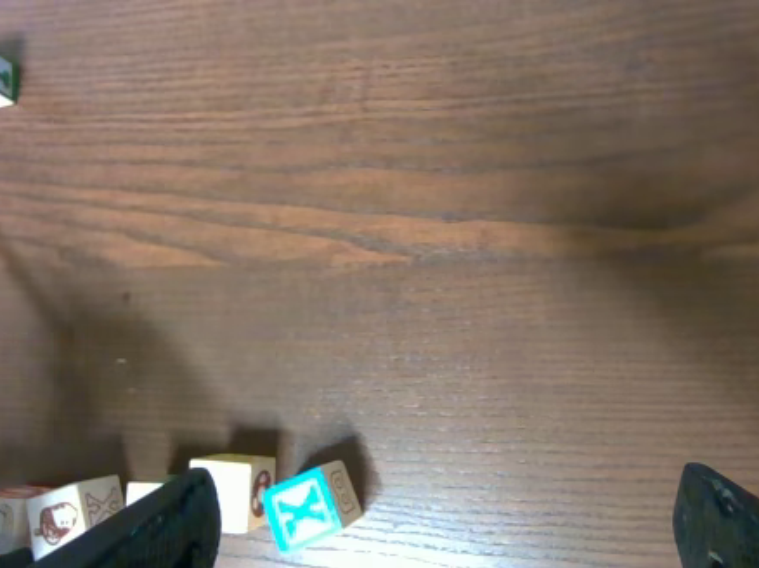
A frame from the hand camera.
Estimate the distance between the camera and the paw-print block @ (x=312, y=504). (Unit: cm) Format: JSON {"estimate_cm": 24.0}
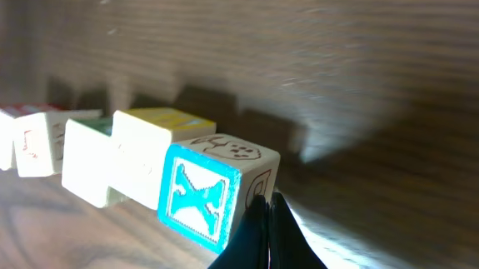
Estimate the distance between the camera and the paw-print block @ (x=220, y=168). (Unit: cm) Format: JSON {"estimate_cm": 8.1}
